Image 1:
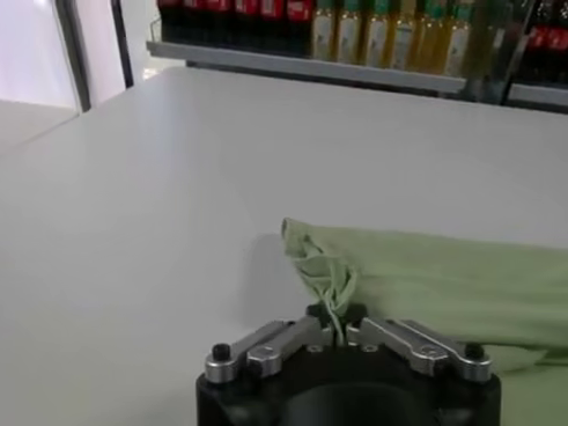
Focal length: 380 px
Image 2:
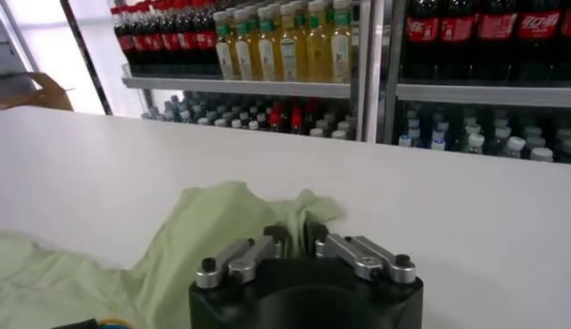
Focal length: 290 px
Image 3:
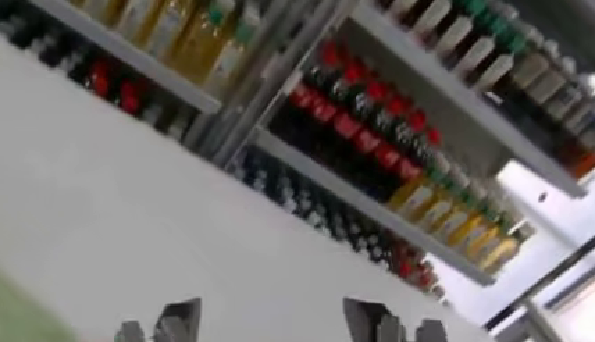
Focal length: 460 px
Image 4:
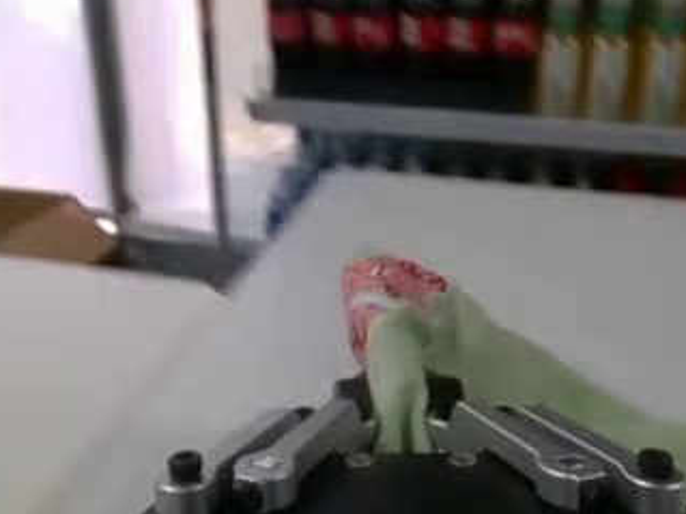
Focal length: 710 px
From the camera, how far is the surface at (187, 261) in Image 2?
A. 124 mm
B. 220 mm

B

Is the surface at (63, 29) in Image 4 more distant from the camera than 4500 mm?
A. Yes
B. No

B

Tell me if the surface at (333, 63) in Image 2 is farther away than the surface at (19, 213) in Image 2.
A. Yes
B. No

A

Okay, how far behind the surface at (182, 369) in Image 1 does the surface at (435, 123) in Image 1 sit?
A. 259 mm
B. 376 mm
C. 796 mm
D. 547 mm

A

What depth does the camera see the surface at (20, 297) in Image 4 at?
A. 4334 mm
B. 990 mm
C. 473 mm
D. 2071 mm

C

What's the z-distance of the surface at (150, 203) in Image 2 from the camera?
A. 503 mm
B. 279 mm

B

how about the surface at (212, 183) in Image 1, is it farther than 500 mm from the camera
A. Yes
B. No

B

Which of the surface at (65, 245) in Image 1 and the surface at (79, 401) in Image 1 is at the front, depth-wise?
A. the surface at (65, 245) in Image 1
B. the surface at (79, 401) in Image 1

B

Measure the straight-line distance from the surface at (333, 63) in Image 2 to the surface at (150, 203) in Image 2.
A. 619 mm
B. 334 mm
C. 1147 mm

A

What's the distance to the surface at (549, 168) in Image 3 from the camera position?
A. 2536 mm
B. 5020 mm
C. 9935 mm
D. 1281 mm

D

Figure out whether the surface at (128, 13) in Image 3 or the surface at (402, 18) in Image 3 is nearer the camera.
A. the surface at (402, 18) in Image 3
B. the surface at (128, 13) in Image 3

B

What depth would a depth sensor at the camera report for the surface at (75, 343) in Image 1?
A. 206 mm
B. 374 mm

A

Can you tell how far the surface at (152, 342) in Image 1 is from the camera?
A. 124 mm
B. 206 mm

B

